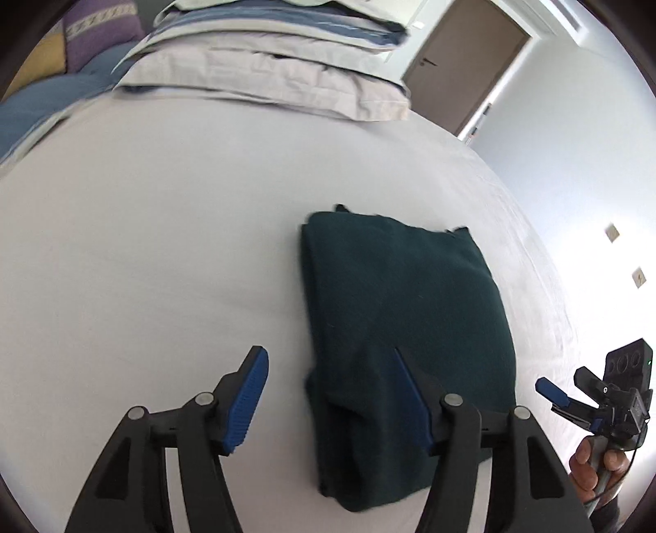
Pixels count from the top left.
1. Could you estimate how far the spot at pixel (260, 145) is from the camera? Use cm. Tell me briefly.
The distance from the camera to the spot at pixel (260, 145) is 31.6 centimetres.
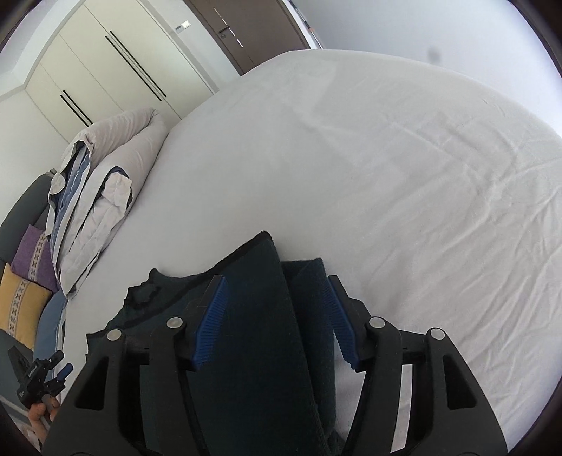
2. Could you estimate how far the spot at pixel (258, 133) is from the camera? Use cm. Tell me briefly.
The distance from the camera to the spot at pixel (258, 133) is 35.3 centimetres.
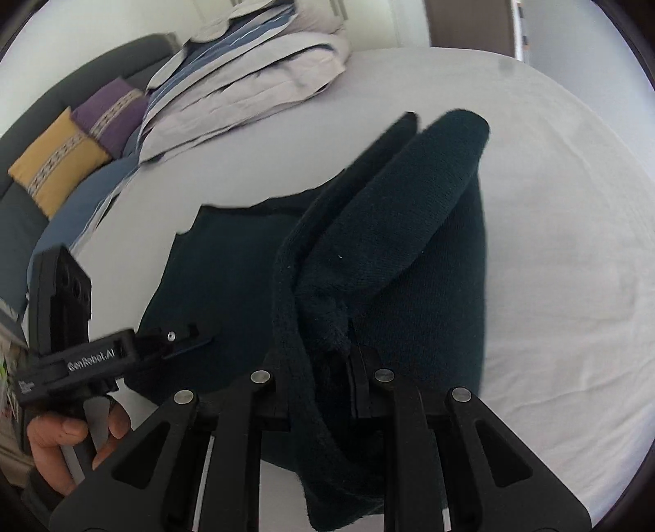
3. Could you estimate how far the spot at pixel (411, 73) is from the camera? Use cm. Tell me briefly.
The distance from the camera to the spot at pixel (411, 73) is 45.3 centimetres.
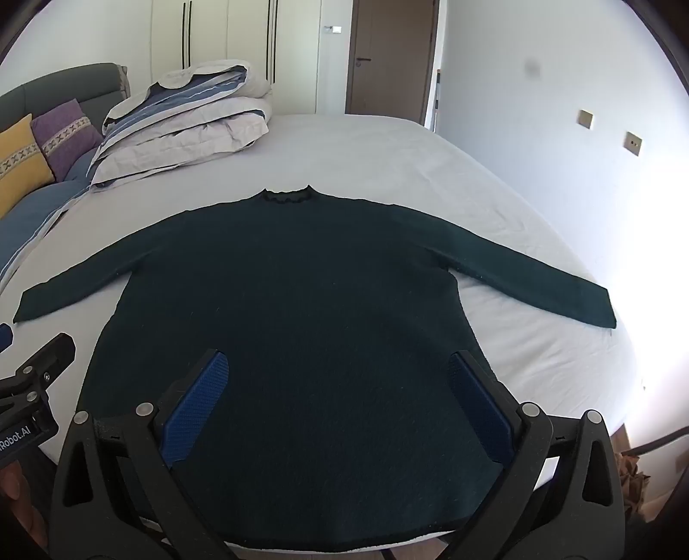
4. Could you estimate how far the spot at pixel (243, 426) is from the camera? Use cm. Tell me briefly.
The distance from the camera to the spot at pixel (243, 426) is 23.7 centimetres.
